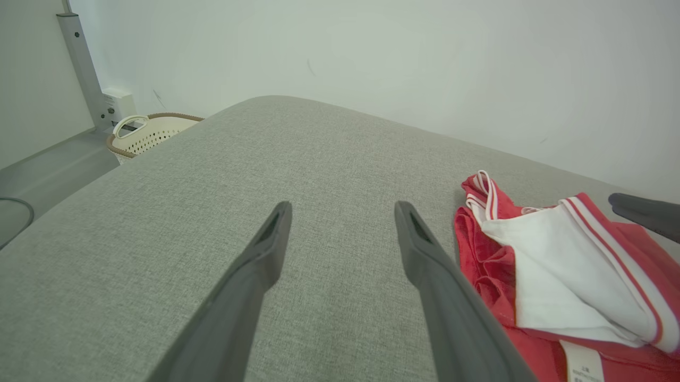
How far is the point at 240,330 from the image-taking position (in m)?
0.065

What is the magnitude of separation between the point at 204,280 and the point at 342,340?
9.7 cm

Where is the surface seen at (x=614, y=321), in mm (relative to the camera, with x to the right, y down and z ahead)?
(185, 92, 160)

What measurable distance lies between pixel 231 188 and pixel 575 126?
698 mm

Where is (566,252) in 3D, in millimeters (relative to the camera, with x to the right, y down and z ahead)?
(168, 50, 184)

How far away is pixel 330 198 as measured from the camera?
0.240m

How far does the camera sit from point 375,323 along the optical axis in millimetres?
164

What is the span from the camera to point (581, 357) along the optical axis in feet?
0.497

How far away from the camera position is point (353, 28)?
54.3 cm

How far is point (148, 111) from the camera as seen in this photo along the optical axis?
2.482 feet

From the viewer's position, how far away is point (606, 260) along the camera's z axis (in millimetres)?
180

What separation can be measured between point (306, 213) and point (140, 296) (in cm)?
12.5

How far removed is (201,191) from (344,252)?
139 mm

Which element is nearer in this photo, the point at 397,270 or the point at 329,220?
the point at 397,270

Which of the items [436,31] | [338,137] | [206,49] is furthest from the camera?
[206,49]

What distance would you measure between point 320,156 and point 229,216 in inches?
4.82

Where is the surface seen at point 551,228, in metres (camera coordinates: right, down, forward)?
(0.166, 0.034, 0.195)

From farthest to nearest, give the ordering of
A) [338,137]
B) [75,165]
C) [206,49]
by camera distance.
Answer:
[75,165] > [206,49] > [338,137]

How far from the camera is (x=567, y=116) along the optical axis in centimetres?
53.5

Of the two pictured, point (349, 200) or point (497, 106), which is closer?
point (349, 200)

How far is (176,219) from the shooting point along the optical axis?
204 millimetres

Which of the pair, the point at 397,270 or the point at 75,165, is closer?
the point at 397,270

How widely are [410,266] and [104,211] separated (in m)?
0.246
